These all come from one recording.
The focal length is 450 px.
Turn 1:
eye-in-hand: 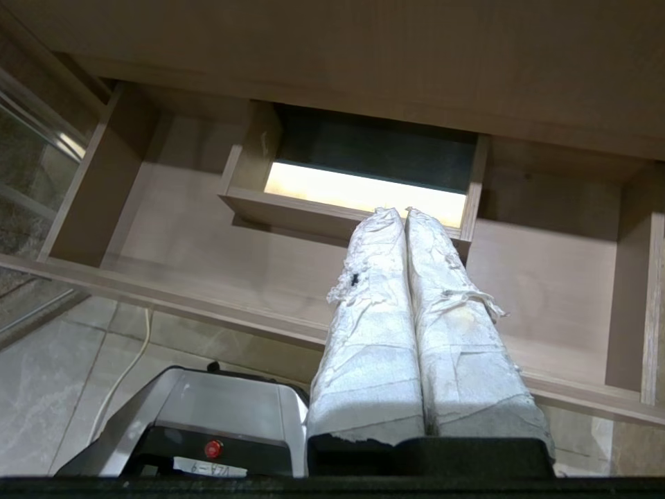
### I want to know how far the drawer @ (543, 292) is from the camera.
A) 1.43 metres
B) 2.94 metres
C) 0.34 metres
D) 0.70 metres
D)

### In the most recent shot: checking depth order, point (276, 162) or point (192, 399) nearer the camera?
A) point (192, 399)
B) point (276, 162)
A)

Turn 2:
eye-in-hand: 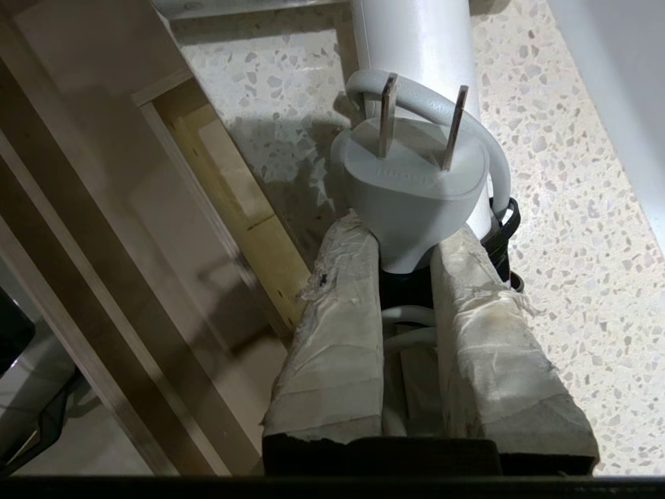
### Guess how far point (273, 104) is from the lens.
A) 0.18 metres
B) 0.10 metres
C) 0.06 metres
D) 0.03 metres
A)

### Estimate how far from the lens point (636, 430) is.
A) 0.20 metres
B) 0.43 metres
A)

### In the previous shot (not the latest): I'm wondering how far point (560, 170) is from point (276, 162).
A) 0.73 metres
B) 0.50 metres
B)

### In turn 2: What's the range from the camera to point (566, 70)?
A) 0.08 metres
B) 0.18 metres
B)

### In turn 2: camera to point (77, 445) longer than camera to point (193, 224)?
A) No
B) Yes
B)

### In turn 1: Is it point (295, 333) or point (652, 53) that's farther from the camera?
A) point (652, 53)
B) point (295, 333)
B)

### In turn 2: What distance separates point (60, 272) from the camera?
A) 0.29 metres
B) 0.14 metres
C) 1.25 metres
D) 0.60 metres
D)

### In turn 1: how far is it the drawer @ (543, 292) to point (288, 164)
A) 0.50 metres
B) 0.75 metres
A)

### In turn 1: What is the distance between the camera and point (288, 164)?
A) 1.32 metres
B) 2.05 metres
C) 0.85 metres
C)

